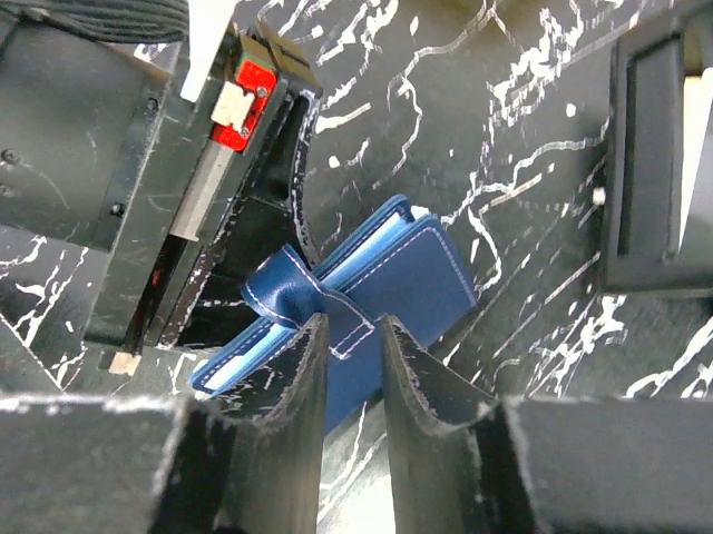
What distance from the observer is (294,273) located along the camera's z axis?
5.42 inches

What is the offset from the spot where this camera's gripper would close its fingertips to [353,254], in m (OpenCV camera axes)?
(-0.001, -0.026, 0.005)

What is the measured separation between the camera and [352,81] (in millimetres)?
252

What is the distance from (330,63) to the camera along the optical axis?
259 mm

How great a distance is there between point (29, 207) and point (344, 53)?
20.4cm

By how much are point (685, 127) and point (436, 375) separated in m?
0.164

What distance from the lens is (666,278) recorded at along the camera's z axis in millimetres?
149

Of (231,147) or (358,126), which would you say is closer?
(231,147)

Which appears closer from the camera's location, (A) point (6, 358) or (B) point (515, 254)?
(B) point (515, 254)

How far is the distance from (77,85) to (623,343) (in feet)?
0.714

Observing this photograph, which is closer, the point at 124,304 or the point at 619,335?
the point at 124,304

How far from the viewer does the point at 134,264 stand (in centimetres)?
11.0

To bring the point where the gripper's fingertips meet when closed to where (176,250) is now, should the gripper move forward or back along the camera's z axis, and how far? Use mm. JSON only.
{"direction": "back", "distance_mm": 27}

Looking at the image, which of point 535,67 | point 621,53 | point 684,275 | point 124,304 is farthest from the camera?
point 535,67

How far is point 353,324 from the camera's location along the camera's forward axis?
156 mm

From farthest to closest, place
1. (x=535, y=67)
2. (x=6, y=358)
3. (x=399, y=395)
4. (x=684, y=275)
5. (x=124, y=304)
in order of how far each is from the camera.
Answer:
(x=6, y=358)
(x=535, y=67)
(x=684, y=275)
(x=124, y=304)
(x=399, y=395)

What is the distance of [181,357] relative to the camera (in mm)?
233

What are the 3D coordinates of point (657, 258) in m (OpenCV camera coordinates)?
(0.107, -0.005, 0.155)

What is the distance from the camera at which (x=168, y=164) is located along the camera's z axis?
0.097 meters

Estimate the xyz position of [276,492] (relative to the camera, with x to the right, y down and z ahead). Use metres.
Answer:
(-0.012, 0.031, 0.060)

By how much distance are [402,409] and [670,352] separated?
0.168 metres

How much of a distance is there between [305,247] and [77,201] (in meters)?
0.064

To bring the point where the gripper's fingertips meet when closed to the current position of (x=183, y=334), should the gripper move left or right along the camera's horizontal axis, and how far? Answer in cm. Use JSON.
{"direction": "left", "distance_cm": 5.7}

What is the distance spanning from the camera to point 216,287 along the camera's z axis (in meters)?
0.144

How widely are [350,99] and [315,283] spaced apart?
5.91 inches

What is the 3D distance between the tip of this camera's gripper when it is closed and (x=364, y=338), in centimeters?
1.5

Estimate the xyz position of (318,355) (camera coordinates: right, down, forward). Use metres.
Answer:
(-0.011, 0.021, 0.110)
